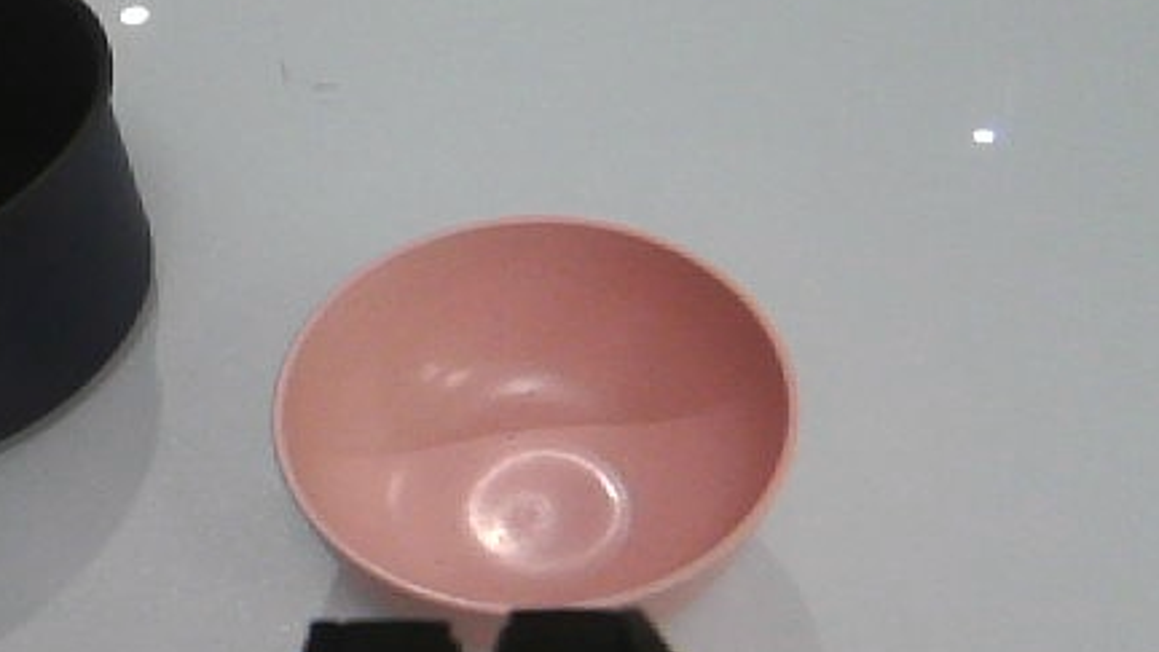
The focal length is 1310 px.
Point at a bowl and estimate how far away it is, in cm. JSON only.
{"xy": [537, 411], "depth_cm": 40.6}
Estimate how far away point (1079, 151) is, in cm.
48.9
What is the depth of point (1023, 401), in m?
0.407
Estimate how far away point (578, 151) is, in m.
0.511
